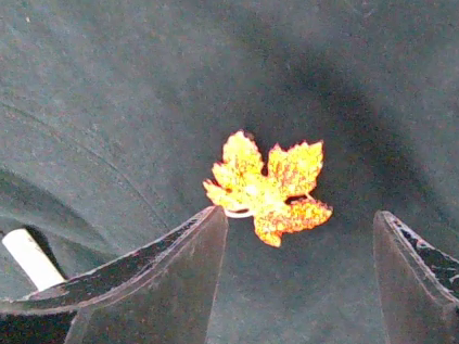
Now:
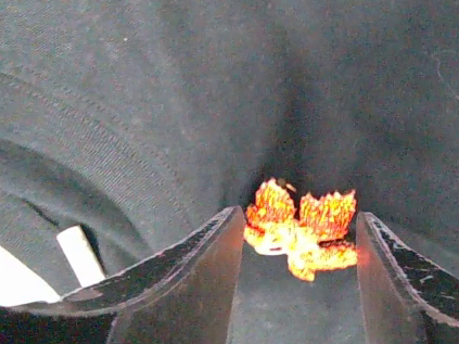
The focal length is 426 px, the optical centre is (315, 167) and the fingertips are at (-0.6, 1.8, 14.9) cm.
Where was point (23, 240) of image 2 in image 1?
out of view
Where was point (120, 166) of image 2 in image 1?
[51, 154]
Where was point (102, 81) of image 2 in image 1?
[16, 70]
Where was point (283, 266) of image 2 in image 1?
[250, 230]
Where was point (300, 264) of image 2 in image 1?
[267, 226]
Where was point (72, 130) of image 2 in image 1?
out of view
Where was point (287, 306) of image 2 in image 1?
[258, 274]
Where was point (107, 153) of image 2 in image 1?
[35, 143]
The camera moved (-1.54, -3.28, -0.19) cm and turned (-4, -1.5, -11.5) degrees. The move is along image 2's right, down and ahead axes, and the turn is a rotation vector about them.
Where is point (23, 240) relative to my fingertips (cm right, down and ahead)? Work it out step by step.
Same point in image 1: out of view, so can't triangulate
Depth by eye ≈ 17.2 cm
Right of the camera ≈ -12.0 cm
Down from the camera ≈ 3.0 cm
Offset = (right, down, depth) − fingertips = (-12.0, 3.0, 17.2) − (-0.6, 1.8, 14.9) = (-11.4, 1.2, 2.3) cm
Is that point where the fingertips would close? no
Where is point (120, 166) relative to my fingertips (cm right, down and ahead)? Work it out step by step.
Same point in image 1: (51, 154)
Lens distortion: small
With the camera's turn undone = (51, 154) rotated by (4, 1.5, 11.5) degrees = (75, 74)
Disparity in y = 74 − 166 = -92 px
Pixels from centre = 74 − 167 = -93 px
Depth = (focal length × move down − pixels from centre × move ahead) / disparity = (426 × (-3.28) − (-93) × (-0.19)) / (-92) = (-1397.28 − 17.67) / (-92) = -1414.95 / (-92) = 15.4 cm
Right of the camera = (x − centre x) × depth / focal length = (120 − 315) × 15.4 / 426 = -7.0 cm
Down from the camera = (y − centre y) × depth / focal length = (166 − 167) × 15.4 / 426 = 0.0 cm
Offset = (right, down, depth) − fingertips = (-7.0, 0.0, 15.4) − (-0.6, 1.8, 14.9) = (-6.4, -1.8, 0.5) cm
Is that point where the fingertips would close? no
